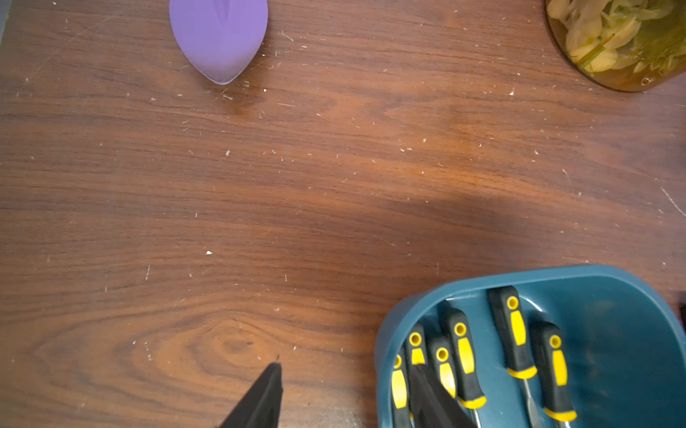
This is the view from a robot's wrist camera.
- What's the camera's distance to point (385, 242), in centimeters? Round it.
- approx. 18cm
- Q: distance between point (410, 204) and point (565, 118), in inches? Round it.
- approx. 6in
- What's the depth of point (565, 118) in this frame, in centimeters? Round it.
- approx. 21cm
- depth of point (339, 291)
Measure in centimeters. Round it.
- approx. 18cm
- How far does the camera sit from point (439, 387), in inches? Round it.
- approx. 3in
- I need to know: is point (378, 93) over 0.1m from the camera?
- yes
